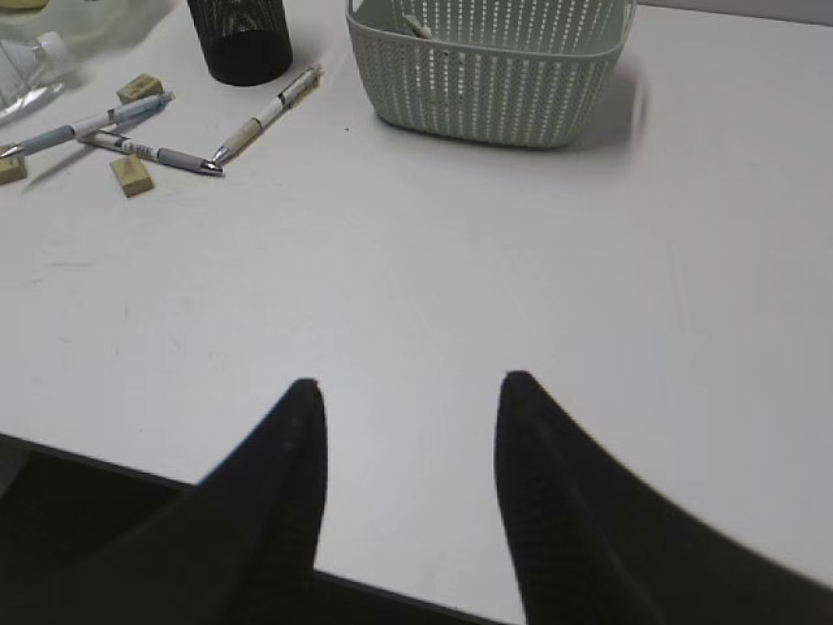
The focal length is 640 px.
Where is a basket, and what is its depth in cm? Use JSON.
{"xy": [488, 78], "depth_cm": 45.3}
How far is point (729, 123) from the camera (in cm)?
51.9
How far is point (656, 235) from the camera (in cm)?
44.6
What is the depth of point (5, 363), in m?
0.398
